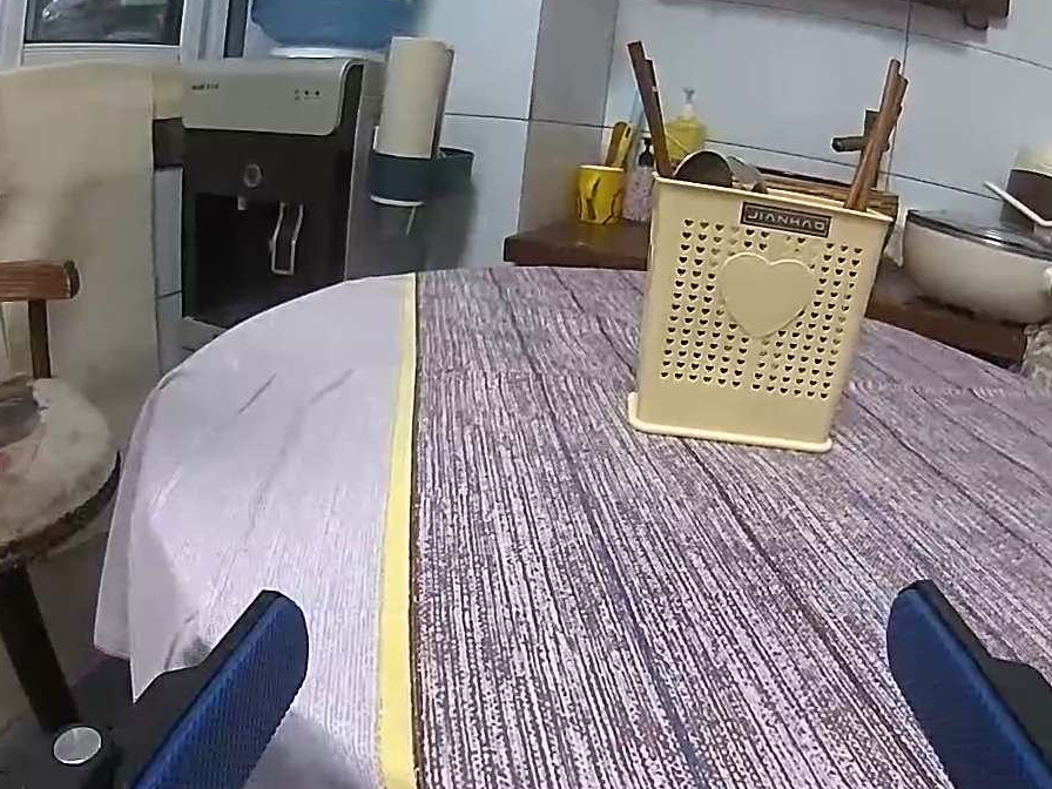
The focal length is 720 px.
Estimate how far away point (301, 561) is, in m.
0.27
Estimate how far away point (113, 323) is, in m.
0.90
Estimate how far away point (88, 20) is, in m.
0.76
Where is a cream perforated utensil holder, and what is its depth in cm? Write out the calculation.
Position in the image: (761, 284)
Edges: (645, 303), (858, 329)
Apparent size = √((858 − 645)² + (329 − 303)²) = 215 px
Real size ≈ 13.1 cm
Depth = focal length × real size ÷ apparent size = 720 × 13.1 ÷ 215 = 43.9 cm
